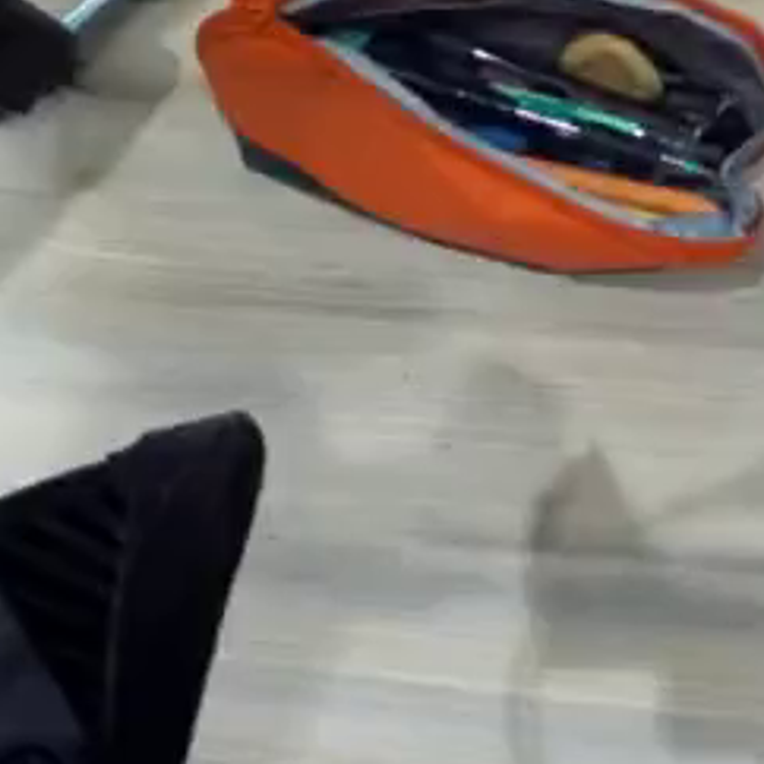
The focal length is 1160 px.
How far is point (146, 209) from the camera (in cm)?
50.1
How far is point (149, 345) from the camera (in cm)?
49.4
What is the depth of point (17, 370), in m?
0.500
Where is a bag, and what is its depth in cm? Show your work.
Location: (352, 124)
Edges: (214, 16), (756, 164)
Size in pixels = sqrt((756 - 214)**2 + (164 - 16)**2) = 562 px
True size ~ 20.9 cm
Depth = focal length * true size / size in pixels = 1160 * 20.9 / 562 = 43.1 cm
